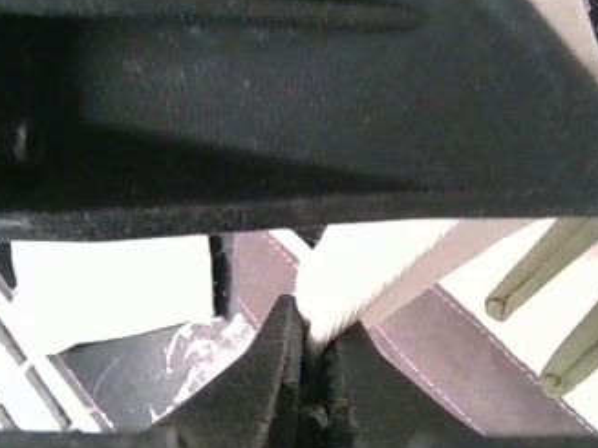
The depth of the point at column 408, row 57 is 8 centimeters.
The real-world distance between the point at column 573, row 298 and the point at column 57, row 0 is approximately 26 centimeters.
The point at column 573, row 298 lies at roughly 28 centimeters from the camera.
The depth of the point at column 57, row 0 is 7 centimeters.
